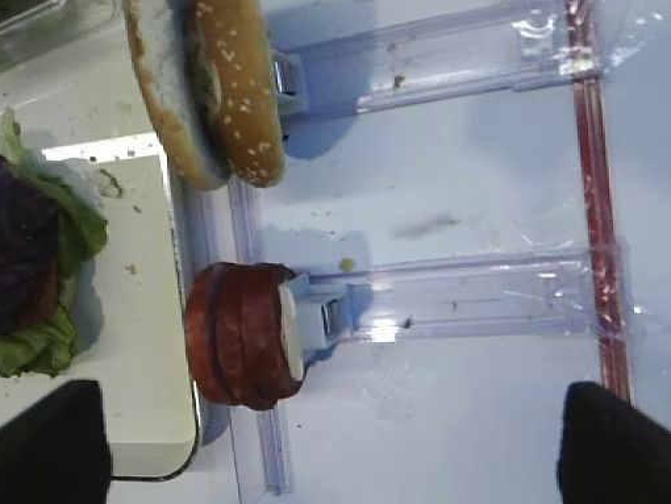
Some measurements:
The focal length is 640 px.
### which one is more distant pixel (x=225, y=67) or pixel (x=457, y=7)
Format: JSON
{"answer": "pixel (x=457, y=7)"}

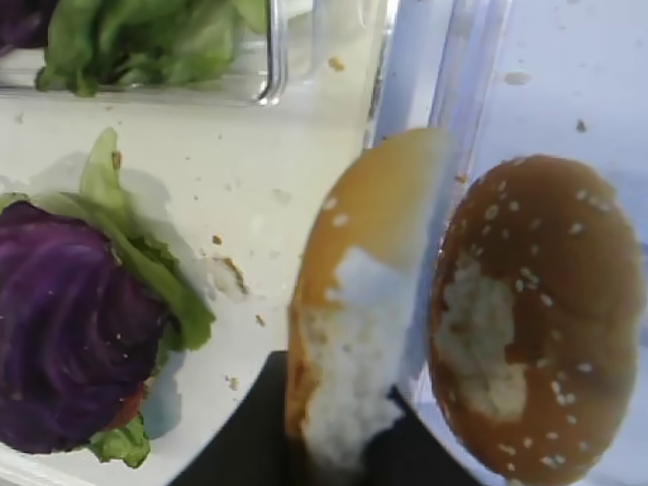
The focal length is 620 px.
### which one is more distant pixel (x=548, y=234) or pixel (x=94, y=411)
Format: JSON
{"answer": "pixel (x=94, y=411)"}

